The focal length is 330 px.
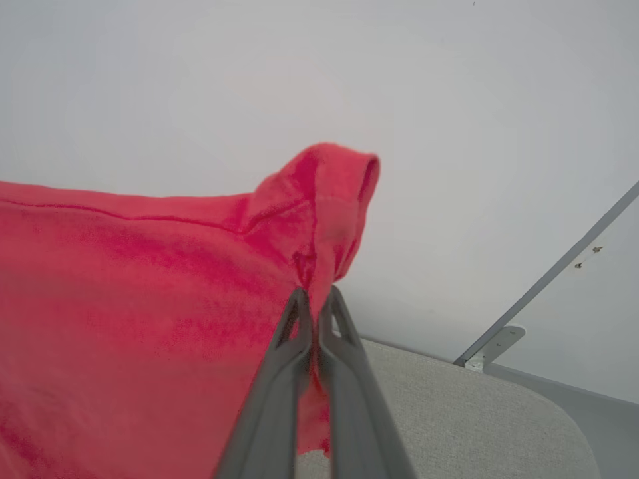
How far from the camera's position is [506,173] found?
380mm

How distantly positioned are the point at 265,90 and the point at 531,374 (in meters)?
0.650

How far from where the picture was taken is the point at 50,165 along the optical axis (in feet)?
1.633

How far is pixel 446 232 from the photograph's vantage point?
45.8 cm

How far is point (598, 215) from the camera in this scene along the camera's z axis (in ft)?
1.307

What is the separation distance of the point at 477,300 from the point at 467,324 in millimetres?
76

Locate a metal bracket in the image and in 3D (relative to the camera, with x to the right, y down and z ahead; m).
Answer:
(492,344), at (0.321, 0.196, 0.612)

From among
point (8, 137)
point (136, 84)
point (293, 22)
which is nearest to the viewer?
point (293, 22)

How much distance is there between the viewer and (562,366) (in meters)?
0.599

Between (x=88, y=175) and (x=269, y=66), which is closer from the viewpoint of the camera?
(x=269, y=66)

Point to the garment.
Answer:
(82, 299)

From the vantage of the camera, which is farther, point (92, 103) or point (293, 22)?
point (92, 103)

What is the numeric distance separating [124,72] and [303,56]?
0.215m

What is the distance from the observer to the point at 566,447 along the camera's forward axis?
0.406 meters

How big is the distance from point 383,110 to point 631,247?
1.275 ft

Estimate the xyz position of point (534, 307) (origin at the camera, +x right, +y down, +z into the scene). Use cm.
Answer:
(34.9, 11.1, 53.7)

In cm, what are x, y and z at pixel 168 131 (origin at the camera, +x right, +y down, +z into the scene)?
(-19.5, -14.0, 41.6)

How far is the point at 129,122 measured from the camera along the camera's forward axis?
1.365 ft

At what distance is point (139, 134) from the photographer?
427 mm
